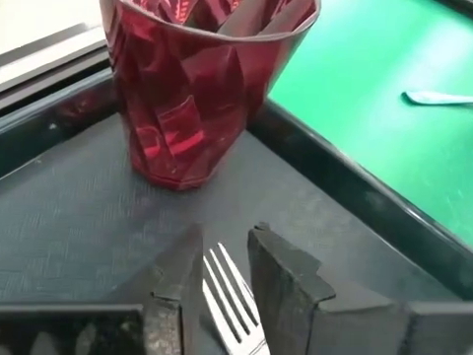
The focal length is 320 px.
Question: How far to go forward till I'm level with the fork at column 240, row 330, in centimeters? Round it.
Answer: 3 cm.

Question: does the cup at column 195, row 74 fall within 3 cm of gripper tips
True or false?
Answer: False

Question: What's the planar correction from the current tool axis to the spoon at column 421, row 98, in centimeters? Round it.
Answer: Go 21 cm to the right and 3 cm up.

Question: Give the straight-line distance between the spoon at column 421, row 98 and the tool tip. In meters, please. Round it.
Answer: Distance is 0.30 m.

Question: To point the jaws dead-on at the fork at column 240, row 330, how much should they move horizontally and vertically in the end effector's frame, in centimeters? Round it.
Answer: Aligning the claw with the fork at column 240, row 330 in gripper coordinates takes 1 cm to the right and 8 cm down.

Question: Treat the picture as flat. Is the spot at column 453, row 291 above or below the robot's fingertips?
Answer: In the picture, the spot at column 453, row 291 is below the robot's fingertips.

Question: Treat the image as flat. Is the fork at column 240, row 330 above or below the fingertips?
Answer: The fork at column 240, row 330 appears below the fingertips in the image.

